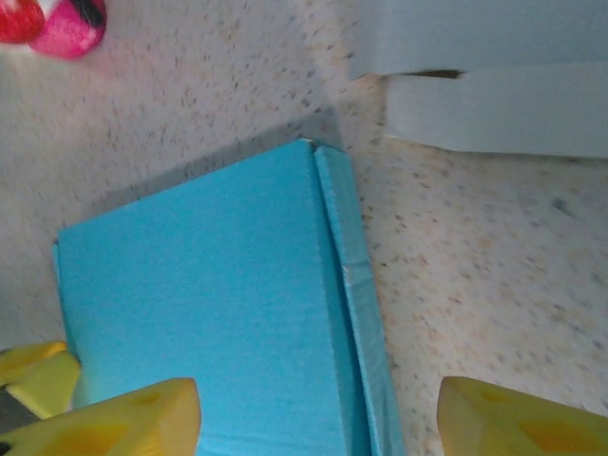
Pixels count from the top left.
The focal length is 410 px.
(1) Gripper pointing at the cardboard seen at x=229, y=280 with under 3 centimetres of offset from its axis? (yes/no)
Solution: No.
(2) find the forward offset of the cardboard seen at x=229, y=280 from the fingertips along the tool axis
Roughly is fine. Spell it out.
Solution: Eight centimetres.
